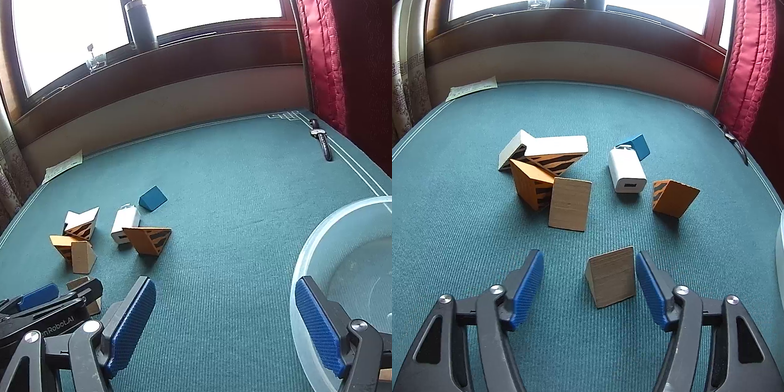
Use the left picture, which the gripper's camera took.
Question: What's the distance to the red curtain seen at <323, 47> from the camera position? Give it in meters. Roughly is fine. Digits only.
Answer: 0.35

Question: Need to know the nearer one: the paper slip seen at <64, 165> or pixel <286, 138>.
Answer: pixel <286, 138>

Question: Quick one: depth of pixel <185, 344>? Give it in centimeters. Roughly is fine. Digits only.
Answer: 15

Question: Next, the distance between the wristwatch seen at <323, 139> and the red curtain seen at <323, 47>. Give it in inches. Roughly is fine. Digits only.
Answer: 8

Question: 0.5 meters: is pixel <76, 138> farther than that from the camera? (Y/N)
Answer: Y

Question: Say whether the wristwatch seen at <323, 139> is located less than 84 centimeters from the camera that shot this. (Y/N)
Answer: Y

